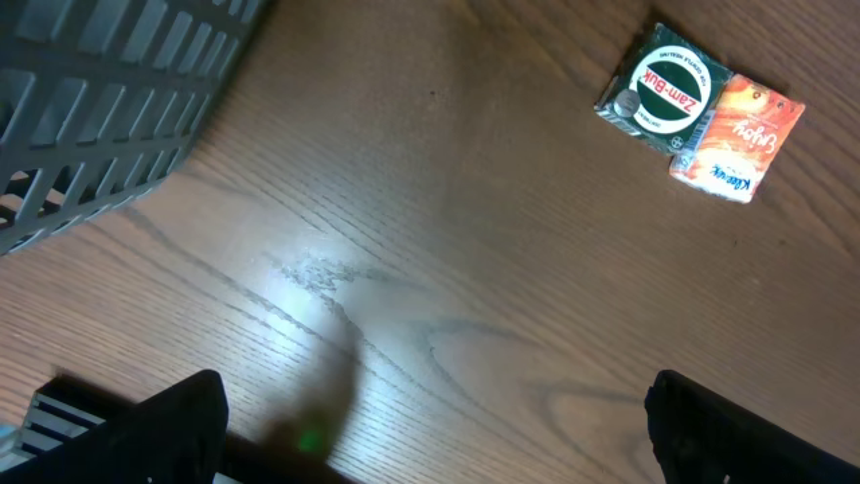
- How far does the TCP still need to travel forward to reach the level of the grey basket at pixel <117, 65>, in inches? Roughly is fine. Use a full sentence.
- Measured along the approach axis, the fingertips are short of the grey basket at pixel <117, 65> by 4 in.
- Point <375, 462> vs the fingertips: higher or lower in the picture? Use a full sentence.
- In the picture, point <375, 462> appears lower than the fingertips.
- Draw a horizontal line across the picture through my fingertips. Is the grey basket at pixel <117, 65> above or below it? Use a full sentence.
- The grey basket at pixel <117, 65> appears above the fingertips in the picture.
